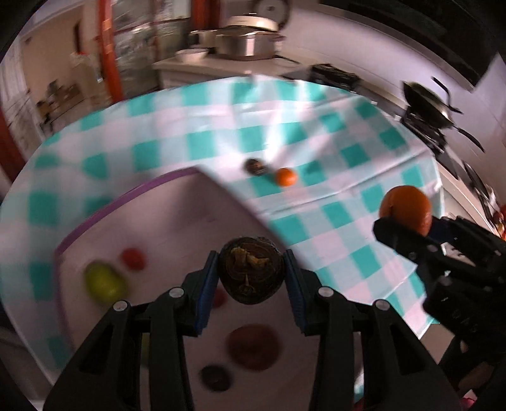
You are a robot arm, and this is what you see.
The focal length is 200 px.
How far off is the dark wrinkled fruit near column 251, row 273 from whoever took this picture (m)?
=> 0.103 m
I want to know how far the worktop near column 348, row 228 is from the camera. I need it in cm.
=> 35.0 cm
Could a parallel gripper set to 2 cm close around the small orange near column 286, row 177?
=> nope
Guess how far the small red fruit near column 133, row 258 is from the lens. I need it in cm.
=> 24.7 cm
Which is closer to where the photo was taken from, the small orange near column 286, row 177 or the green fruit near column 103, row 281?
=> the green fruit
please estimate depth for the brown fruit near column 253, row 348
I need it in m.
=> 0.174 m
